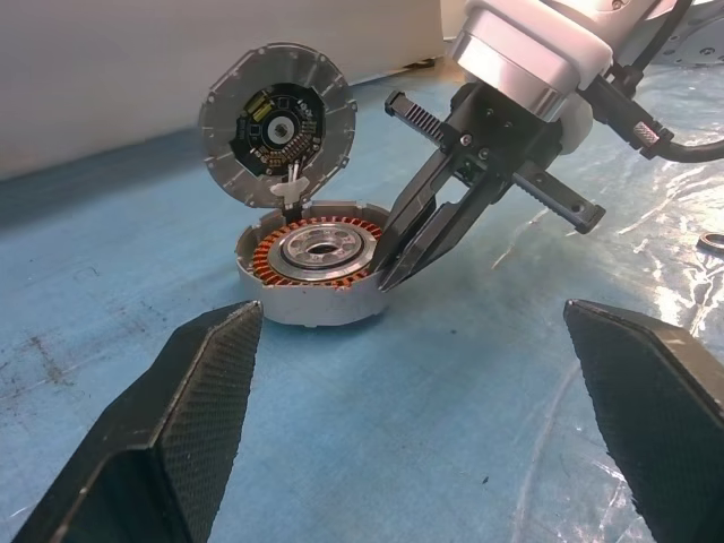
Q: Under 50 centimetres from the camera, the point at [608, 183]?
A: Yes
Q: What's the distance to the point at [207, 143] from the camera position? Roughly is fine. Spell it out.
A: Twenty-one centimetres
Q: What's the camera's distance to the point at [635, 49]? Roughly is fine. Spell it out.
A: Eighteen centimetres
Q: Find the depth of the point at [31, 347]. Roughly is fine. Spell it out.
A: Twenty-four centimetres
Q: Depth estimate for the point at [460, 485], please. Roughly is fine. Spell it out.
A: Sixteen centimetres
